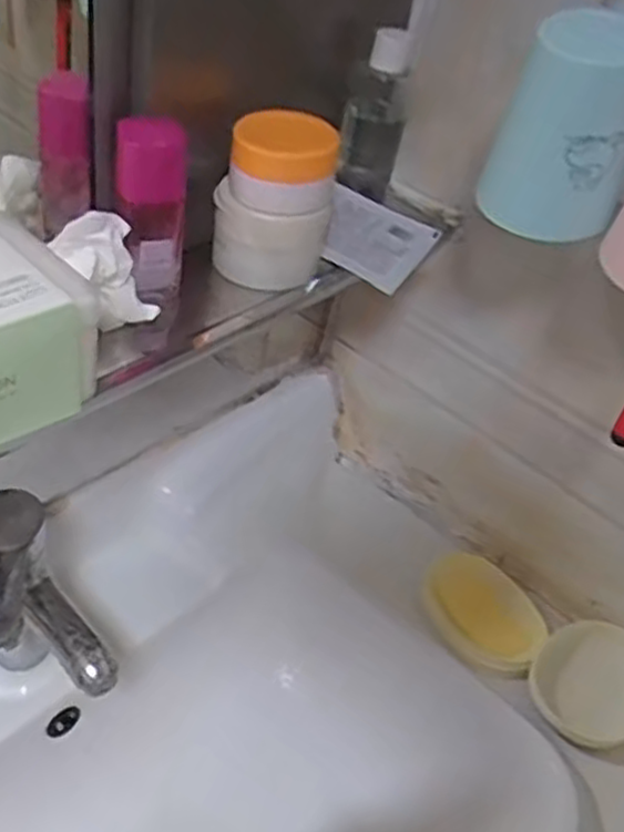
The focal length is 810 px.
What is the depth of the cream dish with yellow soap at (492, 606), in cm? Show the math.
Edge pixels: (432, 565), (531, 664)
Actual size ~ 12.6 cm
Size in pixels = sqrt((531 - 432)**2 + (664 - 565)**2) = 140 px
Distance = focal length * actual size / size in pixels = 810 * 12.6 / 140 = 72.9 cm
